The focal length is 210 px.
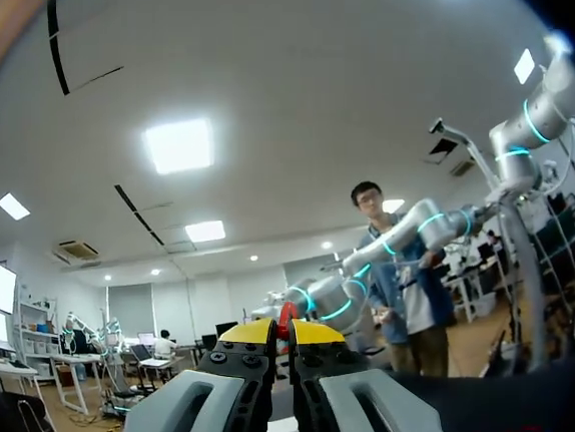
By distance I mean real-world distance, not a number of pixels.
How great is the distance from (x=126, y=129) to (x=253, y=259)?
3.88 metres

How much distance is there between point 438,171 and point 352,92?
2994 mm

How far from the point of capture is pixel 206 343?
369.0 centimetres

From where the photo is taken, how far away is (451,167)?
11.112 feet

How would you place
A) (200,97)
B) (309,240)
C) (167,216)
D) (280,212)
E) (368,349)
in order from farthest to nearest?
(309,240), (280,212), (167,216), (368,349), (200,97)

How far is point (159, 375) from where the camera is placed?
9.193ft

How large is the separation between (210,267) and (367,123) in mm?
4206

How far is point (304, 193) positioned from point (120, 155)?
2.45 m

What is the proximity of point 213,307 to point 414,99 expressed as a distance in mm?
5556

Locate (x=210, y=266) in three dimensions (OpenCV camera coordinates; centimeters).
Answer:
(-173.7, 112.1, 449.5)

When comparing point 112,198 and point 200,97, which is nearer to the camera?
point 200,97

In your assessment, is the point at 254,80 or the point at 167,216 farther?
the point at 167,216

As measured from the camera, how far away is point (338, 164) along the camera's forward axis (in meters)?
2.68

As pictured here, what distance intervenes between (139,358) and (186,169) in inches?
85.46

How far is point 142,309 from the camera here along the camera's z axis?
4.39 m

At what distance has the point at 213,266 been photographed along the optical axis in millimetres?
4538

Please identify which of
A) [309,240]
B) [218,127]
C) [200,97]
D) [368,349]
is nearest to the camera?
[200,97]

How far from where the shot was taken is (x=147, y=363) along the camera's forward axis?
1.48m

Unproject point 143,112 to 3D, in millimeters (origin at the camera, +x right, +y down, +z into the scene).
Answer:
(-1155, -862, 1281)

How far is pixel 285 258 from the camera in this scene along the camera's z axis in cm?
524.5

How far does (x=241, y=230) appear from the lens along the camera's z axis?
362.4 centimetres

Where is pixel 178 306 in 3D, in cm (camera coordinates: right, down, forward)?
(-280.2, 228.3, 458.5)

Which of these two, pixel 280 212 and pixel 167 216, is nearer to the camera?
pixel 167 216
